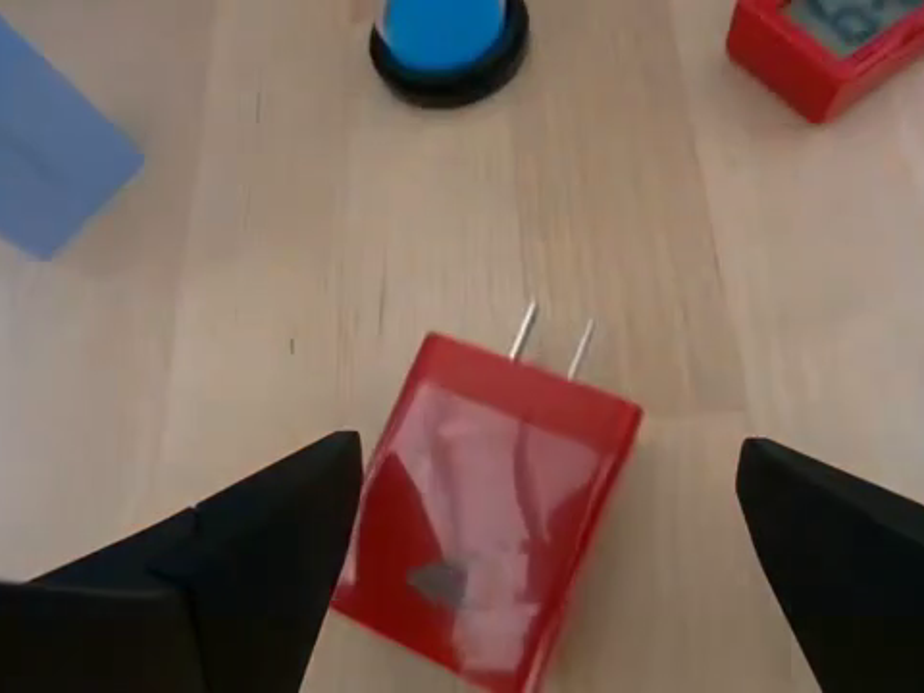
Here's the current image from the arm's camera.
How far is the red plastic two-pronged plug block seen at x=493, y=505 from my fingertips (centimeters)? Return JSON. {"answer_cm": 1.2}
